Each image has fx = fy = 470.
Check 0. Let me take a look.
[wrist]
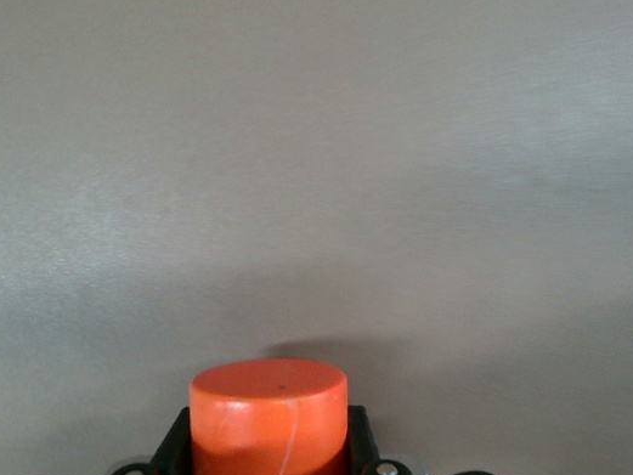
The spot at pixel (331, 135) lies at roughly 6.5 in from the camera.
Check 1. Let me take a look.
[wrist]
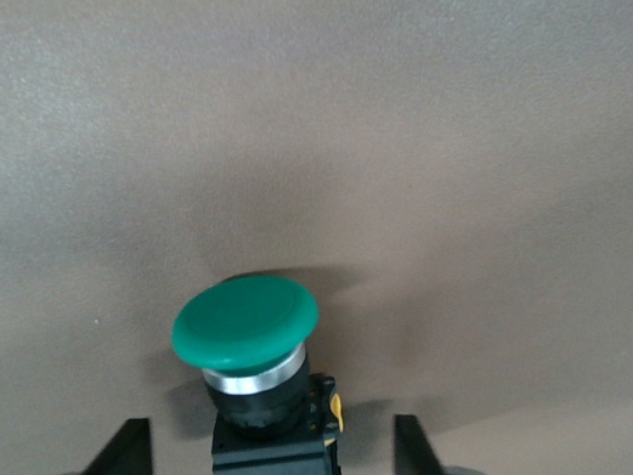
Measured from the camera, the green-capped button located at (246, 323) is 4.7 in away.
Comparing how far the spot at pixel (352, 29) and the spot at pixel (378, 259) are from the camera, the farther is the spot at pixel (378, 259).
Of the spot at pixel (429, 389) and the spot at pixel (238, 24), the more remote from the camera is the spot at pixel (429, 389).
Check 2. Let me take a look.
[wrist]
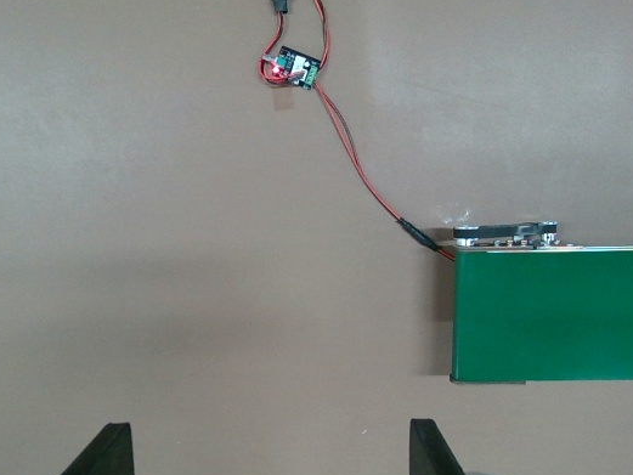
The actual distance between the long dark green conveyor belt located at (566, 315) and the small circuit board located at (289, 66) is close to 16.3 in.
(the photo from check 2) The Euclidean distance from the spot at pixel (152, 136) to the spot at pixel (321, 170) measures 8.2 in.
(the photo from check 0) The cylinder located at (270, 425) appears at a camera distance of 4.5 in.
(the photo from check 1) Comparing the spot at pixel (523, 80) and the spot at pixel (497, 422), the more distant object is the spot at pixel (497, 422).
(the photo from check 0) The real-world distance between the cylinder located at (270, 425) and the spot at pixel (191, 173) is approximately 3.7 in.
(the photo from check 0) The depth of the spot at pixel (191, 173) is 6.6 in.
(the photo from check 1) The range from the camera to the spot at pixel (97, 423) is 6.1 in.
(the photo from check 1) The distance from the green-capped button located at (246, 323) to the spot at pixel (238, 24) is 2.9 in.
